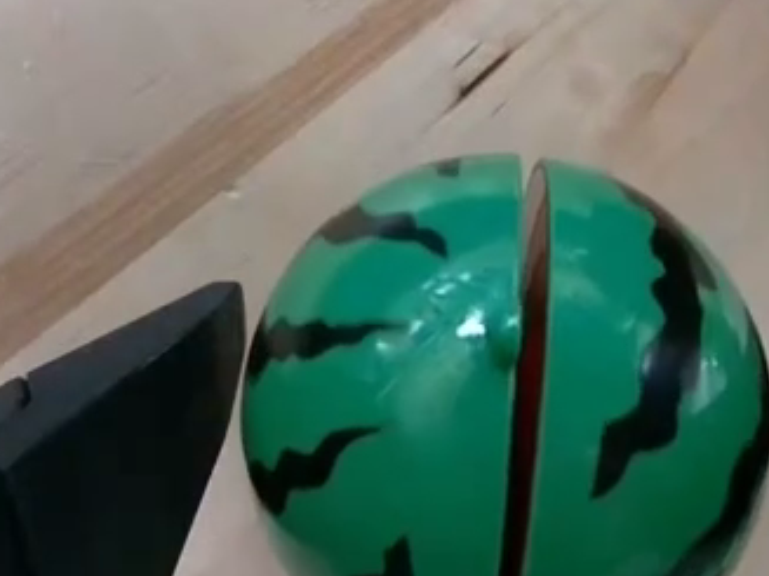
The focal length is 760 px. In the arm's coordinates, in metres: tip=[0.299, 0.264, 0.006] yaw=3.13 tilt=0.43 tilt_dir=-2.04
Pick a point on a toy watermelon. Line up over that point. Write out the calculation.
Toy watermelon: pixel (516, 382)
Going straight down, the gripper lands at: (531, 323)
Error right in the picture: about -0.012 m
Error up in the picture: about 0.000 m
Picture right, in the arm's axes = (cos(yaw), sin(yaw)) = (cos(3.13), sin(3.13)) = (-1.000, 0.012)
Picture up, in the arm's axes = (-sin(yaw), cos(yaw)) = (-0.012, -1.000)
Move = error right * picture right + error up * picture up = -0.012 * (-1.000, 0.012) + 0.000 * (-0.012, -1.000) = (0.012, 0.000) m
New position = tip + move = (0.299, 0.264) + (0.012, 0.000) = (0.311, 0.264) m
Distance to move = sqrt(0.012^2 + 0.000^2) = 0.012 m
Lined up to begin with (within 0.02 m)? 0.012 < 0.02, so yes
